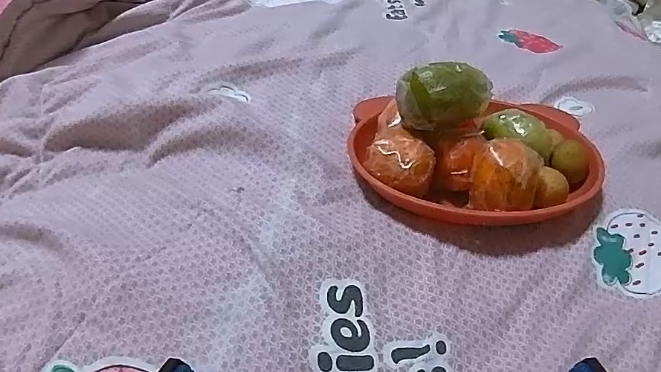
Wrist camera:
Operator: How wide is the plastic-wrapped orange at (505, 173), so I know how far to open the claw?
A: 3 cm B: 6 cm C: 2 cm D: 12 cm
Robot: A
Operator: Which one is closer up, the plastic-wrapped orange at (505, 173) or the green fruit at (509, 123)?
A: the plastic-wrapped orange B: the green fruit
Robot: A
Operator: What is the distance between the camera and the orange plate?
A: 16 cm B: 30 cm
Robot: B
